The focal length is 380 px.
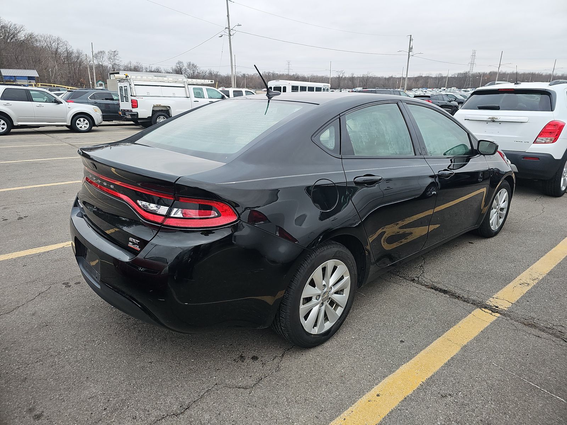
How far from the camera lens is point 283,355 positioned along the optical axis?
2.37 meters

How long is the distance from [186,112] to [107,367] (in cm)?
207

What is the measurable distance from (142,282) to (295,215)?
86 centimetres

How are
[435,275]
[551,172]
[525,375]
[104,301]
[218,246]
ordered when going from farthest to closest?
[551,172], [435,275], [104,301], [525,375], [218,246]

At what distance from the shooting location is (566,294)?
3.15m

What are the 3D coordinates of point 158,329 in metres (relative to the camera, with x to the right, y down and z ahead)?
(-0.86, 0.80, 2.59)

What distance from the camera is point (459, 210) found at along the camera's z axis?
11.5 ft

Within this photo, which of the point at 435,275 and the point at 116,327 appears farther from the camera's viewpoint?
the point at 435,275

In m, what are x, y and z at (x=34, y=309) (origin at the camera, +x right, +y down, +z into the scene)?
(-1.80, 0.70, 2.74)

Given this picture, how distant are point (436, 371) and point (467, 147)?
2.32m

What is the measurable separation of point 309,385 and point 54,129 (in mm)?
17946

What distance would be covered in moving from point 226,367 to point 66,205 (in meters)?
3.98

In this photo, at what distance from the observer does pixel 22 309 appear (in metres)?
2.74

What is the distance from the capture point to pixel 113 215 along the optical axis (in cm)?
210

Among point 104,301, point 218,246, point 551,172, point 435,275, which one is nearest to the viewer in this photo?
point 218,246

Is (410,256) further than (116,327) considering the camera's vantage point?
Yes

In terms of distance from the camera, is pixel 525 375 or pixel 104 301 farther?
pixel 104 301

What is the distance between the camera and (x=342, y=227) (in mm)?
2318

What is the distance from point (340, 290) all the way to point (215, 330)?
0.88m

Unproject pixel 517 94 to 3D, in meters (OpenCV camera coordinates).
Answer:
(3.80, -1.92, 6.14)

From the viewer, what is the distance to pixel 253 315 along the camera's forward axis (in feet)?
6.91

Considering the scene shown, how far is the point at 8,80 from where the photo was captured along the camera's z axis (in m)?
50.8

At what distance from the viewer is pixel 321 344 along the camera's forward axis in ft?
8.09
